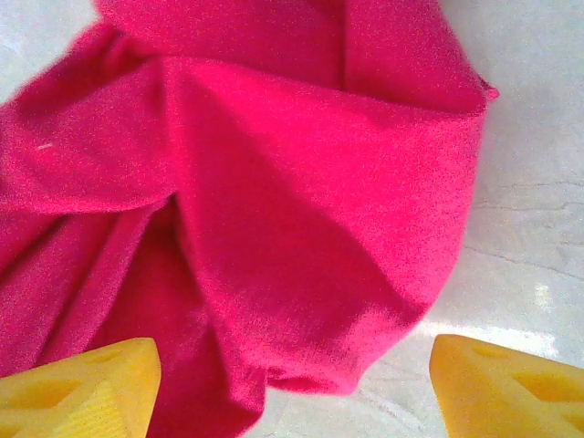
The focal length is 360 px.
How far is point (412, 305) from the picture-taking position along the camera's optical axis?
5.65 inches

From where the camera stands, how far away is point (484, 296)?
0.171 metres

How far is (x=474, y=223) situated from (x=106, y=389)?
159mm

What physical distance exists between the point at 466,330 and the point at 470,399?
0.390 ft

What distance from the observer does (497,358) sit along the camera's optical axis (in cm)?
7.5

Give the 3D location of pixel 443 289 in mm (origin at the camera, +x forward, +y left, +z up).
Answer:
(181, -79, -35)

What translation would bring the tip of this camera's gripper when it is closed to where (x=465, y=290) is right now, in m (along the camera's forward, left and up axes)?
(0.082, -0.086, 0.000)

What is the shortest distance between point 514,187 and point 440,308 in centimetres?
7.0

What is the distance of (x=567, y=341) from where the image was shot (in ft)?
0.518

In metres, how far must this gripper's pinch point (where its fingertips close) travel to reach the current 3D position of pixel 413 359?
0.132

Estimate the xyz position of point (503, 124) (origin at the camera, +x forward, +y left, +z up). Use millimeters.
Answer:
(151, -92, 41)

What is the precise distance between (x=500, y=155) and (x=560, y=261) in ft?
0.171

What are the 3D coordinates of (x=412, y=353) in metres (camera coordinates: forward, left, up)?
(0.197, -0.069, -0.074)

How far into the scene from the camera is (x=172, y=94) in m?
0.114

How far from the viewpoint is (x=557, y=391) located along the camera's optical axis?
0.227ft

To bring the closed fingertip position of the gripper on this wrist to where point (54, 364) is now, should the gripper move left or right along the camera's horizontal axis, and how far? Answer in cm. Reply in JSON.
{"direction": "left", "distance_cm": 5.1}

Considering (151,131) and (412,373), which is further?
(412,373)

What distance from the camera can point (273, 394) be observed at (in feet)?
0.855

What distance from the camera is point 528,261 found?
0.520 ft

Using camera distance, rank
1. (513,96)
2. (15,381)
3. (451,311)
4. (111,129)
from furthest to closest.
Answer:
1. (451,311)
2. (513,96)
3. (111,129)
4. (15,381)

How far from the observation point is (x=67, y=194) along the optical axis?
11.5 cm

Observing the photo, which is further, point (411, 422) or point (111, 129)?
point (411, 422)

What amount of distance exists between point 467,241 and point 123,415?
156 millimetres

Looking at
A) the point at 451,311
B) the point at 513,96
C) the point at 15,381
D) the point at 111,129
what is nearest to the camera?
the point at 15,381

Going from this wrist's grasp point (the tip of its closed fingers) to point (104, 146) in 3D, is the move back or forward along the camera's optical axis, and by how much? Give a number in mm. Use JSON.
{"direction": "forward", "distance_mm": 22}

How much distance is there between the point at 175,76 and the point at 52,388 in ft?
0.297
